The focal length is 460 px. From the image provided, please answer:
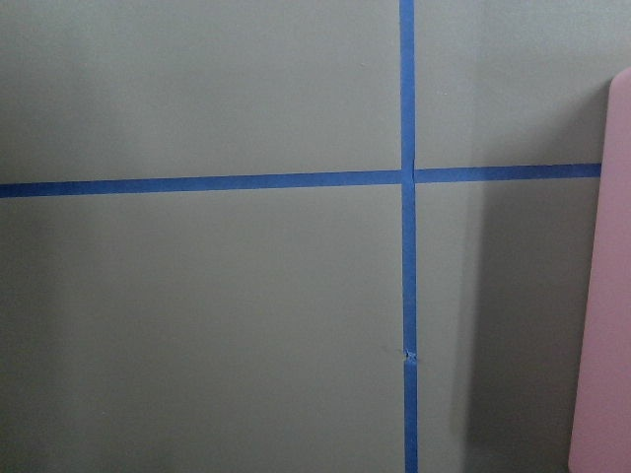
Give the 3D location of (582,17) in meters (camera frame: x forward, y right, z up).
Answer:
(0.313, 0.183, 0.153)

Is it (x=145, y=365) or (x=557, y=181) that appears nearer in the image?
(x=557, y=181)

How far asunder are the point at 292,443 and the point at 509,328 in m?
0.19

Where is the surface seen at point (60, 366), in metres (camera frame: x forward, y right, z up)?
(0.357, -0.199, -0.099)

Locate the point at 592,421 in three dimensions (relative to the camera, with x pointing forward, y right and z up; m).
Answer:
(0.320, 0.194, -0.128)

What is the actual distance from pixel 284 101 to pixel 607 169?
0.755 feet

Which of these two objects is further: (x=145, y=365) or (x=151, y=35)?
(x=145, y=365)

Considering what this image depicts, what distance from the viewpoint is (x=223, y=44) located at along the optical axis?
324 millimetres

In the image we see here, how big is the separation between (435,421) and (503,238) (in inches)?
5.84

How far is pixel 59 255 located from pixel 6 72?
13.8 centimetres

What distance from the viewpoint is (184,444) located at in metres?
0.36

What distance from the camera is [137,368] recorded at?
0.35 m

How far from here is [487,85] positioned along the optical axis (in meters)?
0.32

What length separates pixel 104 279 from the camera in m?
0.35

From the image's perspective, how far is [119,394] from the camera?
0.36m

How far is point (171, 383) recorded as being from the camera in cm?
35.6

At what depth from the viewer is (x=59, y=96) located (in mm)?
332

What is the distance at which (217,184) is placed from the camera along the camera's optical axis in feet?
1.10

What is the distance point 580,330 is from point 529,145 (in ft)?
0.47

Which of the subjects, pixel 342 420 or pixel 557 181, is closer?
pixel 557 181

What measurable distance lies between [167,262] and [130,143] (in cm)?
9.1
